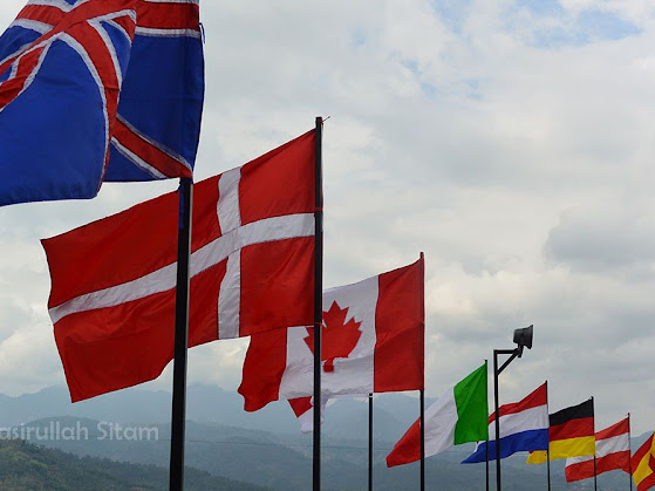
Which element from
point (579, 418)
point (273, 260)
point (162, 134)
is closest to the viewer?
point (162, 134)

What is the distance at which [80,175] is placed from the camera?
6.61 meters

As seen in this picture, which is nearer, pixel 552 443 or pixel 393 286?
pixel 393 286

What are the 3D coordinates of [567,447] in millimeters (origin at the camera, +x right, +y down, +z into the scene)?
(8965, 7522, 36588)

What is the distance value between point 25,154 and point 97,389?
422cm

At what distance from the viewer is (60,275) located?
10.6 meters

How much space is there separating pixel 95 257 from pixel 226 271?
2.11 m

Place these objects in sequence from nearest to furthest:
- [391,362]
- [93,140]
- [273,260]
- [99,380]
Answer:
[93,140]
[99,380]
[273,260]
[391,362]

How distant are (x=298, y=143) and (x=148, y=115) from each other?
510 centimetres

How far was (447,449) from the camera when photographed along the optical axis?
2486 cm

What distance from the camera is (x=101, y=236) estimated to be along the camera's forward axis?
10595 millimetres

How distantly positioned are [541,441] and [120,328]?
2343 cm

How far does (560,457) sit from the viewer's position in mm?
37713

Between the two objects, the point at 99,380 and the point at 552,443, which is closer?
the point at 99,380

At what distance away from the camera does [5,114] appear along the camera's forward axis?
6.77m

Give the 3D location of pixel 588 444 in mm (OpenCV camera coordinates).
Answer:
(9719, 7409, 36463)

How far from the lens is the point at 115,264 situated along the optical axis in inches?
424

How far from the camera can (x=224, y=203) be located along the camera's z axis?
12.5 meters

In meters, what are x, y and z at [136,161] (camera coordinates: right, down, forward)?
(-1.59, -0.70, 8.16)

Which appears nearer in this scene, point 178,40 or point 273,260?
point 178,40

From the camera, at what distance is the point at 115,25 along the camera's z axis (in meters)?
7.65

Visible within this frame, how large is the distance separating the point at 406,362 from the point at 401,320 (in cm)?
86

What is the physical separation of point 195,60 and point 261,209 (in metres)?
4.47
